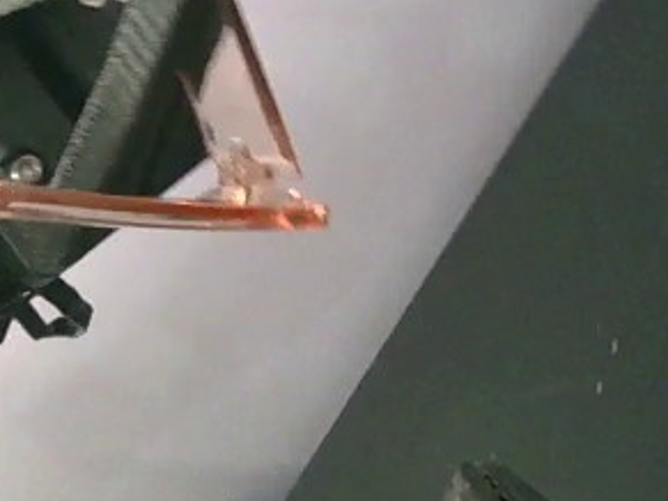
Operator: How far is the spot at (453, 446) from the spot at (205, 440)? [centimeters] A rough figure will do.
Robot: Approx. 23 cm.
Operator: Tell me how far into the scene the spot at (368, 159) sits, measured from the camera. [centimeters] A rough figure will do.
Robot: Approx. 76 cm.
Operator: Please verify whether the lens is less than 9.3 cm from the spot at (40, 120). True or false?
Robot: False.
